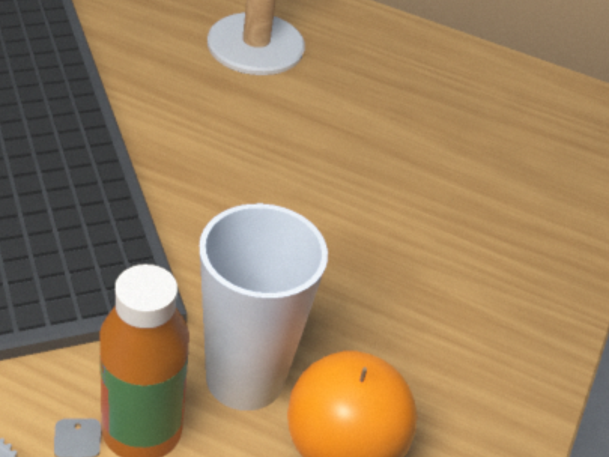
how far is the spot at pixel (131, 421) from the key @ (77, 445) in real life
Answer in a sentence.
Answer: I get 4.7cm.
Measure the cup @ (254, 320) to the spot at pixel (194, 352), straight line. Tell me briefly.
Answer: Roughly 10.9cm.
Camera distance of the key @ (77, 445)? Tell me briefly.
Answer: 57.8cm, roughly.
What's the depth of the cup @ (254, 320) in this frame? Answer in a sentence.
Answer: It's 54.2cm away.
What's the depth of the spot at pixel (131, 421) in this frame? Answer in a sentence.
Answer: It's about 55.2cm away.
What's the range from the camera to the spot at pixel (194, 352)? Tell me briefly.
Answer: Roughly 63.8cm.
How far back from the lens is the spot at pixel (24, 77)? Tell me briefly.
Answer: Looks like 77.6cm.
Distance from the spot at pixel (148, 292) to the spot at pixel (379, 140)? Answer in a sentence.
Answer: My estimate is 33.8cm.
